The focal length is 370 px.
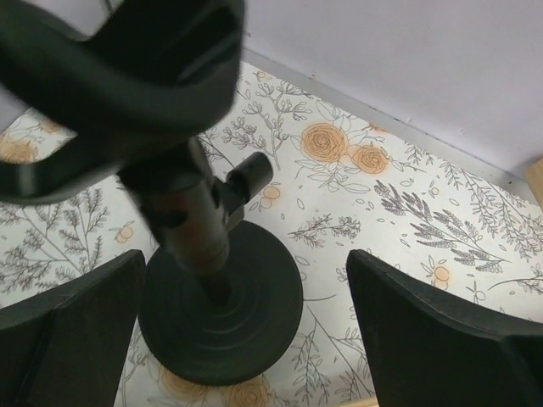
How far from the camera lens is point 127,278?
0.124 metres

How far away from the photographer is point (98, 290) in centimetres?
10.0

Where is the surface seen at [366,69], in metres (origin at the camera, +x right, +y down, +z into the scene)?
(0.078, -0.110, 0.306)

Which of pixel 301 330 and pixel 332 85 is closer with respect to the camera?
pixel 301 330

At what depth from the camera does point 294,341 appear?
0.244 m

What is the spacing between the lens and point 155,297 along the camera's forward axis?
9.20 inches

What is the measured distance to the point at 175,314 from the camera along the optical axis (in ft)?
0.751

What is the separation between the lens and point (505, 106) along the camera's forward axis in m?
0.270

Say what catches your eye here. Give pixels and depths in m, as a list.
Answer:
- stand (248, 331): 0.228 m

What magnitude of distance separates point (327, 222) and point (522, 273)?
145 mm

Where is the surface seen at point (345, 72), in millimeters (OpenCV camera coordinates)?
(64, -113, 320)

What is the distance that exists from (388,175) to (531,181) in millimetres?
113

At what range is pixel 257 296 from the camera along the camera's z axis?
236 millimetres

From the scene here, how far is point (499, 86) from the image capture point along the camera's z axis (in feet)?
0.851

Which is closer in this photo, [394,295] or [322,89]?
[394,295]

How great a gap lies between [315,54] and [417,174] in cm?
13.4

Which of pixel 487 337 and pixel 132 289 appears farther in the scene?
pixel 132 289

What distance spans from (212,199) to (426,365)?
65 mm
